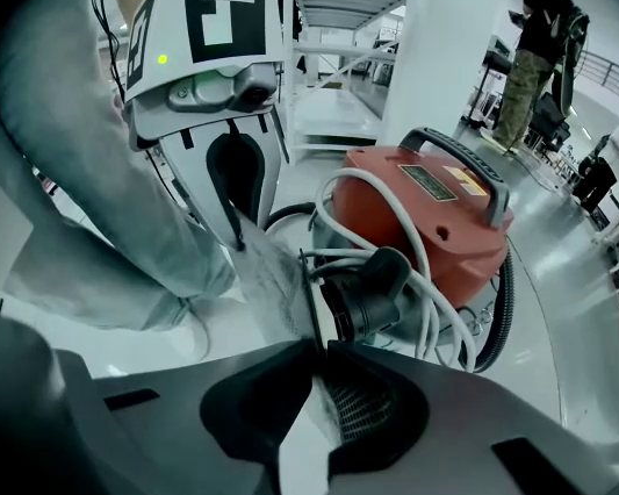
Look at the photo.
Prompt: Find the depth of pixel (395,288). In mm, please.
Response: 113 millimeters

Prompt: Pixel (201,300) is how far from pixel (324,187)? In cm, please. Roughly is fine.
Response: 56 centimeters

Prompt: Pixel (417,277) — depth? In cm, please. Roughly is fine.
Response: 10 centimeters

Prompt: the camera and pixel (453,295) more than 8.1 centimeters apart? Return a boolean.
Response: true

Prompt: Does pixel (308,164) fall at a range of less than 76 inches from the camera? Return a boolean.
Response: true

